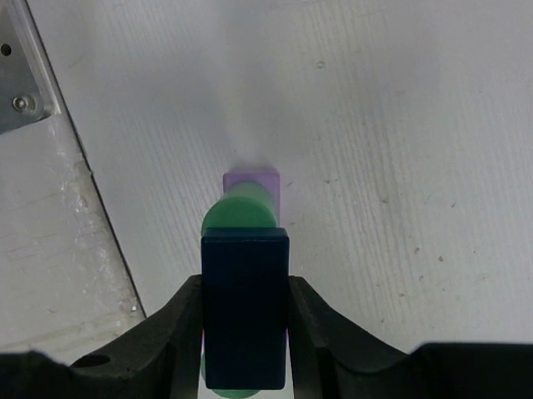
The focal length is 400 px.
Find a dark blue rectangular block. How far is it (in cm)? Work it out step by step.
Position in the image: (245, 261)
Edges: (245, 229), (245, 389)
Size in pixels = 389 - 229 = 160 px
Real size ≈ 5.8 cm
Distance from the camera = focal length × real size / size in pixels = 400 × 5.8 / 160 = 14.5 cm
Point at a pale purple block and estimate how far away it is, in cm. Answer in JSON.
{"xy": [268, 179], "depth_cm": 22.4}
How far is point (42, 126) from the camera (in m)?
0.226
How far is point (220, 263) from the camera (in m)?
0.136
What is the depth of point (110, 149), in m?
0.233
